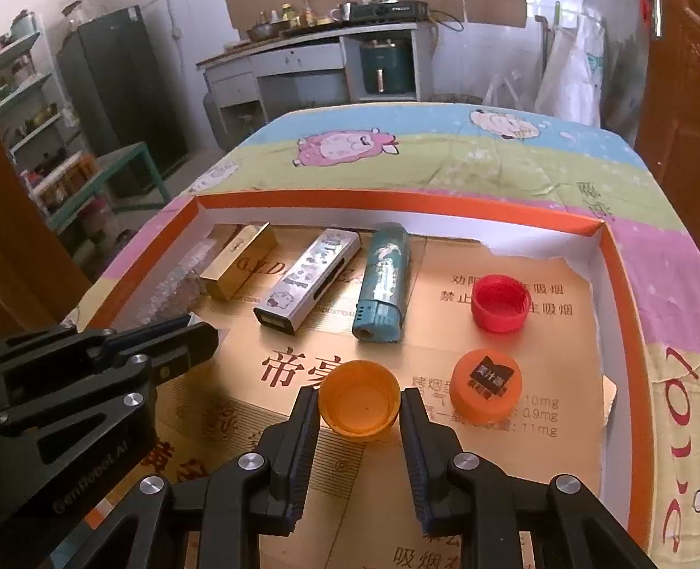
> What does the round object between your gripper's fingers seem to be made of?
It seems to be made of plastic.
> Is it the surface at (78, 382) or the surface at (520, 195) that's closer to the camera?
the surface at (78, 382)
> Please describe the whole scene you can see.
My black gripper is over a shallow orange-rimmed box on a table with a colorful cartoon-patterned cloth, with an orange cap between its fingers. The box is lined with gold-colored printed card and holds several small items, including other caps, a teal lighter and small boxes. Behind the table is a room with a desk, shelves and a dark cabinet.
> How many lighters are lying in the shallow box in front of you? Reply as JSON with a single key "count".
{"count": 1}
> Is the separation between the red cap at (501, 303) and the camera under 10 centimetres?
no
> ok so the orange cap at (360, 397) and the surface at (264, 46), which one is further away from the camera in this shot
the surface at (264, 46)
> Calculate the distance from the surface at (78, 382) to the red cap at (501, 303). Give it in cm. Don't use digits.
nineteen centimetres
